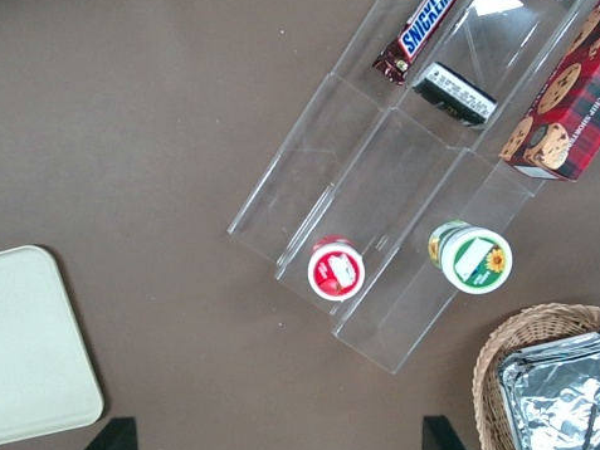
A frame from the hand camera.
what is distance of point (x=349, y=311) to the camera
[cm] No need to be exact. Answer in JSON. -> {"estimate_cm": 54}
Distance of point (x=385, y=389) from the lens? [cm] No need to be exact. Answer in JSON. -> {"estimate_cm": 63}
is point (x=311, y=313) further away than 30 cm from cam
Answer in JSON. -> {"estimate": true}
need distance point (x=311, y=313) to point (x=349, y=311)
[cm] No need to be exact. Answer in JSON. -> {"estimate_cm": 9}
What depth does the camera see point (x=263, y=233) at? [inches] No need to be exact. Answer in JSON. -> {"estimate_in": 24}
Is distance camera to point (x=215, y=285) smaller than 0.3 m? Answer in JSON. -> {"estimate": false}
